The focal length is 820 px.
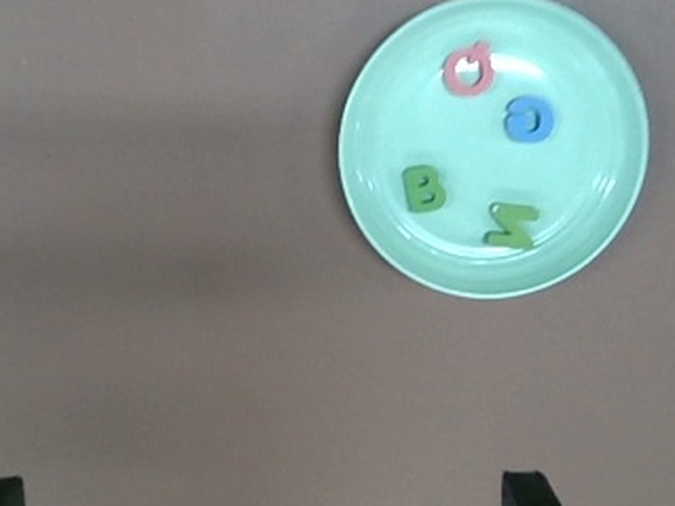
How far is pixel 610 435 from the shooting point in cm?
60.5

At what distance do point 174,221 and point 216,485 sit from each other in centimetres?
20.4

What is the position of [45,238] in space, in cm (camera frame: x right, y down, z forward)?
(-20.6, -1.1, 57.2)

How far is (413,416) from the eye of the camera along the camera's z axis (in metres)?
0.604

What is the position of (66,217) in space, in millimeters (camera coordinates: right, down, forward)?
(-189, -26, 568)

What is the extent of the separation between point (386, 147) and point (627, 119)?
157 mm

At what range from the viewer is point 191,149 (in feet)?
1.816

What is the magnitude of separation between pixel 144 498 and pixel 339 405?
0.543 ft

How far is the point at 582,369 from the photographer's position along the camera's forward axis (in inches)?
23.29

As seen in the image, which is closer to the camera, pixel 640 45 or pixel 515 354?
pixel 640 45

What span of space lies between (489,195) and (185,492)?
0.314m

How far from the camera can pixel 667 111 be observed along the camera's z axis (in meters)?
0.542

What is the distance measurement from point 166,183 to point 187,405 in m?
0.165

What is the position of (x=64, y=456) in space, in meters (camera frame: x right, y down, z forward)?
(-0.204, 0.151, 0.617)

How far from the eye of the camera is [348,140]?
0.532 metres

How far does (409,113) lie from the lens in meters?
0.542

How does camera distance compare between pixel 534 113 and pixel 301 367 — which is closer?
pixel 534 113

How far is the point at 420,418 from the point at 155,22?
1.096 ft

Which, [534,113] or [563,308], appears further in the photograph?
[563,308]

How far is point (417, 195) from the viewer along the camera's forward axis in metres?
0.554

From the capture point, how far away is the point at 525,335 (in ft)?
1.921
